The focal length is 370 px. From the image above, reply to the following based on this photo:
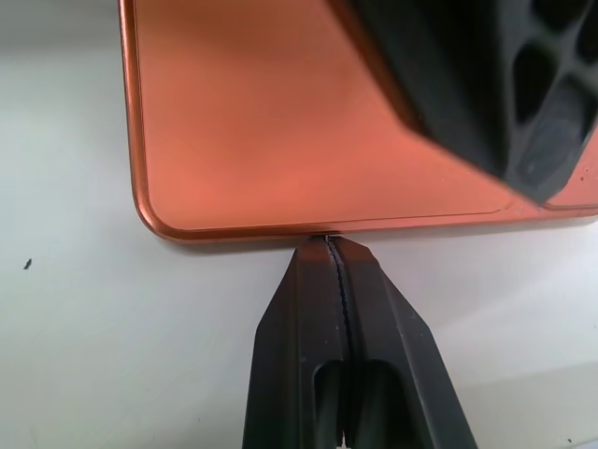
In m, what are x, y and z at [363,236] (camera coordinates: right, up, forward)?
(0.018, -0.003, 0.098)

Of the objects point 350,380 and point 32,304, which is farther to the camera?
point 32,304

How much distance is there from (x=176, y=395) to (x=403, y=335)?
5.4cm

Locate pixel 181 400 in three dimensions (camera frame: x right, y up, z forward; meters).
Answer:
(-0.026, -0.040, 0.084)

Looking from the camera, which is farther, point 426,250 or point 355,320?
point 426,250

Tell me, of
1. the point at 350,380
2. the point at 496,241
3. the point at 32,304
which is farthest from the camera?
the point at 496,241

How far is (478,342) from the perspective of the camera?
0.104 m

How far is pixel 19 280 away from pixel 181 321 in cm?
3.7

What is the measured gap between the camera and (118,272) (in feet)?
0.285

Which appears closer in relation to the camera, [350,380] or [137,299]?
[350,380]

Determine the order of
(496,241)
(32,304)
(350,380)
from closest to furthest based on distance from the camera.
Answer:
(350,380) < (32,304) < (496,241)

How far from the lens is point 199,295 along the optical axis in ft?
0.297

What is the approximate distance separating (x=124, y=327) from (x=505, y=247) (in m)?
0.111

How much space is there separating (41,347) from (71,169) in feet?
0.135

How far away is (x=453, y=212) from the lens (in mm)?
102

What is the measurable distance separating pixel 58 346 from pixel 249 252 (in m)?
0.047

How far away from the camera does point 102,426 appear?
79 millimetres

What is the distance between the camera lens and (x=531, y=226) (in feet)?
0.382

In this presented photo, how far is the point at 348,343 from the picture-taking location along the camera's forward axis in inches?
2.42

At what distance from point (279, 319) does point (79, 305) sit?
0.050 metres

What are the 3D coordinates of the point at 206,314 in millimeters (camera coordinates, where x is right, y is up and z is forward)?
(-21, -22, 90)

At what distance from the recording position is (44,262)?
0.084 m

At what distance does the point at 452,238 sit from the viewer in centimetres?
10.7
